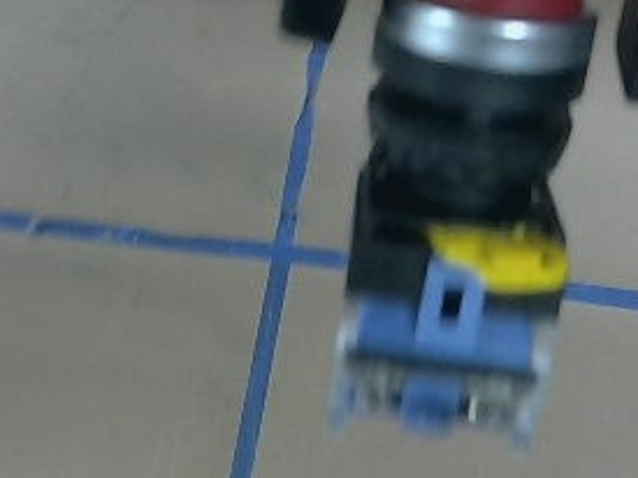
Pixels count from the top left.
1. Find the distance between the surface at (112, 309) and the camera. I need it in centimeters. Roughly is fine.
About 56 centimeters
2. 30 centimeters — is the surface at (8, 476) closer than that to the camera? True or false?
False
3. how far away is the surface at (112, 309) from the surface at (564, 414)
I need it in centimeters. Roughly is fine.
About 23 centimeters
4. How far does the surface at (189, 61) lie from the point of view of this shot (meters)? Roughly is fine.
About 0.60 meters
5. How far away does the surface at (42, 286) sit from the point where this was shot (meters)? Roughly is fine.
About 0.57 meters
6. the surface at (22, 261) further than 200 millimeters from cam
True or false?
True
